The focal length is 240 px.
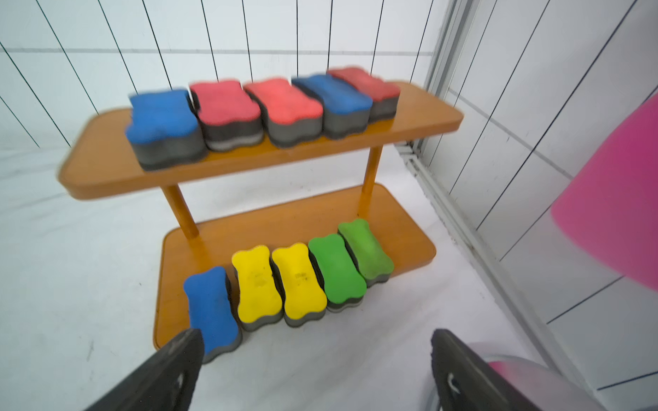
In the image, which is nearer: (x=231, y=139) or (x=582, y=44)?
(x=231, y=139)

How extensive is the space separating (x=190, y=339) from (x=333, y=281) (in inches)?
5.93

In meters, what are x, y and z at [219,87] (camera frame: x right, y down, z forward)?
(-0.083, -0.083, 0.175)

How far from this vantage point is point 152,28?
0.35 metres

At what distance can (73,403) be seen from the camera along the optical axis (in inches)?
6.46

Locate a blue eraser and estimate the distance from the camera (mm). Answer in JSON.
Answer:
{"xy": [212, 307], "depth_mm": 197}

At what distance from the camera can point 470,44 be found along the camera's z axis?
39.0 centimetres

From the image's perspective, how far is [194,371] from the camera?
8.7 cm

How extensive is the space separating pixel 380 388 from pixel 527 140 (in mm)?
323

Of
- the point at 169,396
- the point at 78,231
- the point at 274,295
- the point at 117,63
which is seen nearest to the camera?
the point at 169,396

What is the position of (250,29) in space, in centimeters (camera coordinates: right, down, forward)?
(-12.3, -25.4, 36.2)

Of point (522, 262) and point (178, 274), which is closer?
point (178, 274)

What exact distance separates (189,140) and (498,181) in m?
0.39

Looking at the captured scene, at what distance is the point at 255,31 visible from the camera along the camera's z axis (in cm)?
36.5

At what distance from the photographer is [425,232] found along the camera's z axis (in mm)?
323

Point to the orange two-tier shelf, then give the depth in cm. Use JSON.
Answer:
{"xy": [96, 171], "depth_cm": 13.1}

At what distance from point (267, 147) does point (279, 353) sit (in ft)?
0.54

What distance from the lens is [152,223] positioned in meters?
0.29

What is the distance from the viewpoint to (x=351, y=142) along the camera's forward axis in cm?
18.2
